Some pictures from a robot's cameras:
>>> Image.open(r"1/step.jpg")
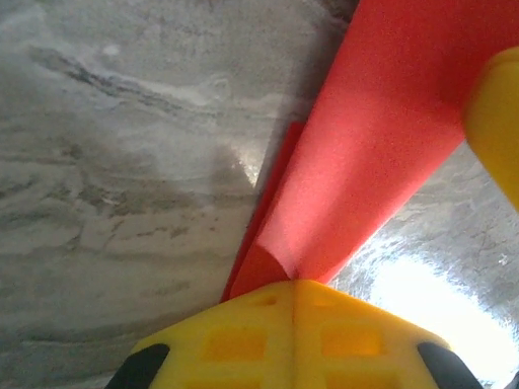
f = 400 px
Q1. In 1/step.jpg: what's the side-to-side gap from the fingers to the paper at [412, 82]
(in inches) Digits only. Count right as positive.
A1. 1.0

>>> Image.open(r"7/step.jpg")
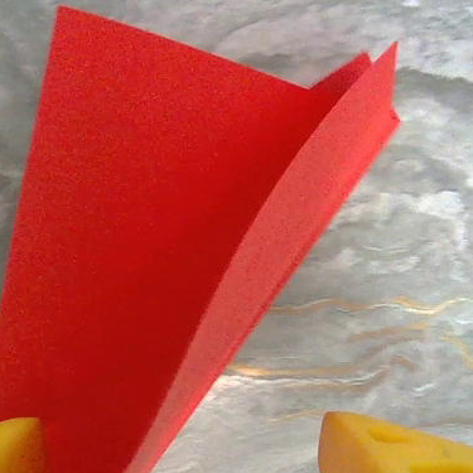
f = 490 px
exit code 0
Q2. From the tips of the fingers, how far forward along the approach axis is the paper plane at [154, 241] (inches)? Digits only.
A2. 1.1

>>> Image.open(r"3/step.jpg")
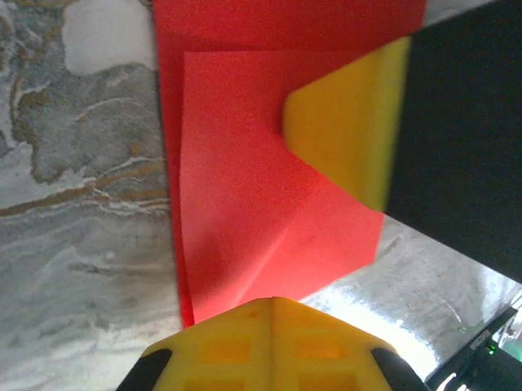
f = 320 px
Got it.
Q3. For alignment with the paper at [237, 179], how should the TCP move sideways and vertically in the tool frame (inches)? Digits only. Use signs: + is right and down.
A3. (-0.4, -1.4)

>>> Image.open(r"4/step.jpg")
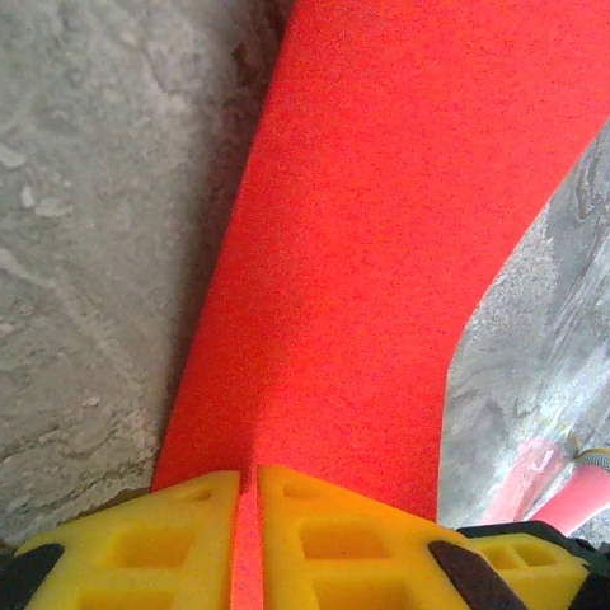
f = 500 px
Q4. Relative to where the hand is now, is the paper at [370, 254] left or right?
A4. right

